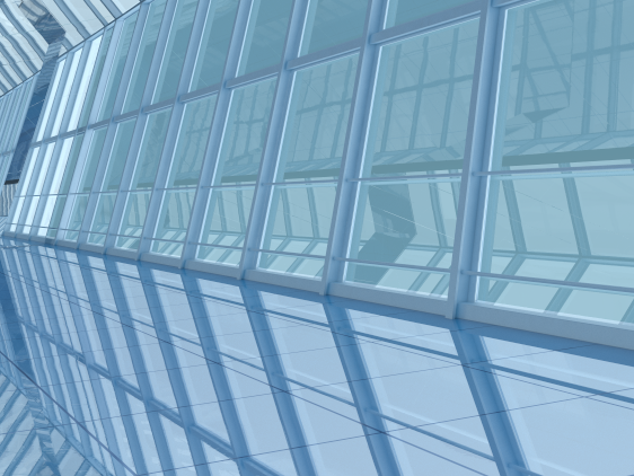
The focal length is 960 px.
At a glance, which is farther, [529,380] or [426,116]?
[426,116]

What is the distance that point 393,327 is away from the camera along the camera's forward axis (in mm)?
7079

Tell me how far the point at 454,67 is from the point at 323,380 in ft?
119

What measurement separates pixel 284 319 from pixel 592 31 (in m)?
41.6

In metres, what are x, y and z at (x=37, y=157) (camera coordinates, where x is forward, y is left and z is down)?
(20.20, 5.72, -1.50)

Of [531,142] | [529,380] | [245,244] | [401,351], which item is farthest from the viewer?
[531,142]

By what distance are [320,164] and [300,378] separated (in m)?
28.7

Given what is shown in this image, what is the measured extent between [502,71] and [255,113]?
1459 centimetres

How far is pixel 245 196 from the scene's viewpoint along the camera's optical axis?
31.4 meters

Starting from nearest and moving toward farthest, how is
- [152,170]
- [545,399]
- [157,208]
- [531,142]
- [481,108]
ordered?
[545,399] < [481,108] < [157,208] < [152,170] < [531,142]

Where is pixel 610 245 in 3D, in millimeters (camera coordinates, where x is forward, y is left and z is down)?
(45690, -12758, 94)

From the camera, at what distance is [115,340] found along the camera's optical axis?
7187mm

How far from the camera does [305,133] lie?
33.7m

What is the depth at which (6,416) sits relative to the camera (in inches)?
197

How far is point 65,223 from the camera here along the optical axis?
20.0 m

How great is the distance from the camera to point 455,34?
40833mm

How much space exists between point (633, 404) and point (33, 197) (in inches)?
675

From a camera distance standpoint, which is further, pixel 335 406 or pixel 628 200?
pixel 628 200

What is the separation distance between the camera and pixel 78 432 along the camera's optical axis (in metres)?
4.64

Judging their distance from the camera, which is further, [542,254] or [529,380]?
[542,254]

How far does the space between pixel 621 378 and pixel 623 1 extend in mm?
45476

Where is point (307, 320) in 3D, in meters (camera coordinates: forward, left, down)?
(7.61, 0.08, 0.55)

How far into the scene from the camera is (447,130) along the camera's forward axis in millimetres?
39699
